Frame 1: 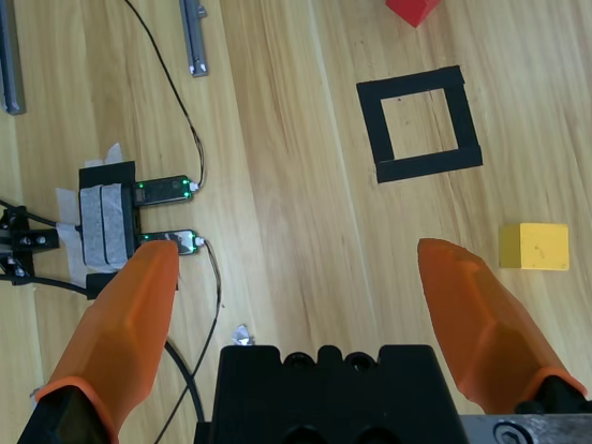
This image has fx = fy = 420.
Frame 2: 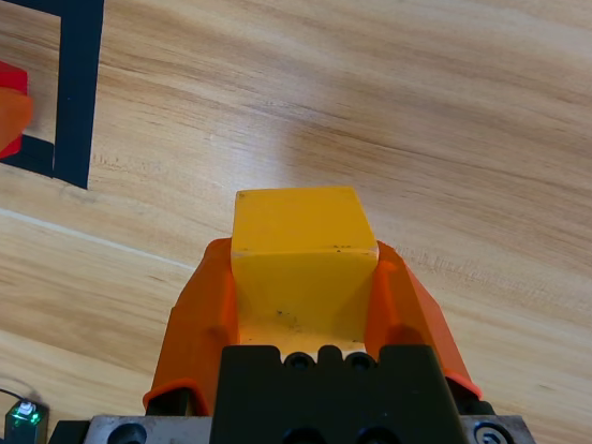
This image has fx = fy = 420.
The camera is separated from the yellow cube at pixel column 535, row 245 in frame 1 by 360 mm.
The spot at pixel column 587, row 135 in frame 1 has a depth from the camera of 411 mm.
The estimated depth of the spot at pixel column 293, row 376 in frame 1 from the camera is 77 mm.
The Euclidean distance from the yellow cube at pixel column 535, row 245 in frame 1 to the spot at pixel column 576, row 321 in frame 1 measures 95 mm.
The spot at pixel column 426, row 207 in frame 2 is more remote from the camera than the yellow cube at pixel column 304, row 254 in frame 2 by 94 mm.
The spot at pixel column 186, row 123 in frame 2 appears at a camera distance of 208 mm.
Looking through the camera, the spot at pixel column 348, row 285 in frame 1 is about 394 mm away.
